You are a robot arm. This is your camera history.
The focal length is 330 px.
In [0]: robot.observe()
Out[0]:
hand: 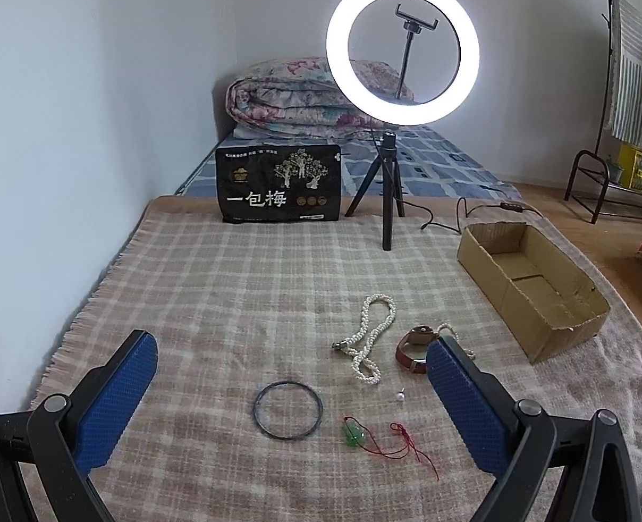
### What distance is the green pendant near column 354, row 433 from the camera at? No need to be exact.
29 centimetres

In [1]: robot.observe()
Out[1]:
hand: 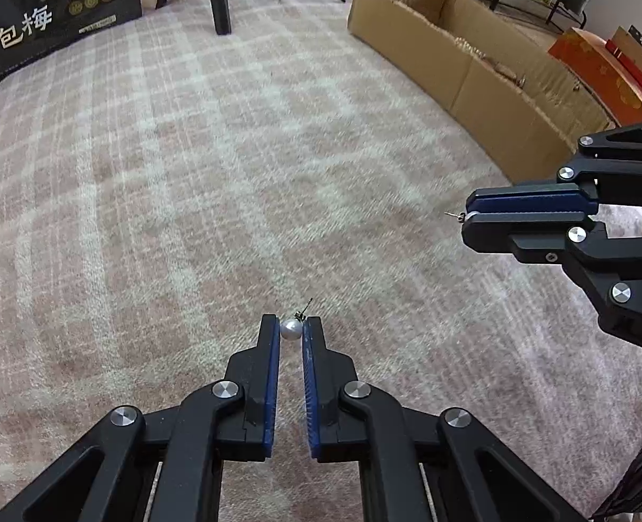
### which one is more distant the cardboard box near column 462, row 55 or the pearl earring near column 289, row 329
The cardboard box

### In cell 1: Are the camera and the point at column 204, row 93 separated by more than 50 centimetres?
No

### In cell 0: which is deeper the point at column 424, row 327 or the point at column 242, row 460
The point at column 424, row 327

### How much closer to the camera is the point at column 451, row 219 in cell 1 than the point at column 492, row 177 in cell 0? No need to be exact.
81 centimetres

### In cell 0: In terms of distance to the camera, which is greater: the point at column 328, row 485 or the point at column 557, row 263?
The point at column 557, row 263

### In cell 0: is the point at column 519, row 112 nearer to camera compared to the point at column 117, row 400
No

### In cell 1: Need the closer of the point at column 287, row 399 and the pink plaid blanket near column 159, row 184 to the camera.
The point at column 287, row 399

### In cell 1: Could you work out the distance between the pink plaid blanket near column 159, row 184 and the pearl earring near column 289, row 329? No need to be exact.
11 centimetres

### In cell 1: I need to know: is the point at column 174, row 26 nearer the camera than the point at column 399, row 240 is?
No

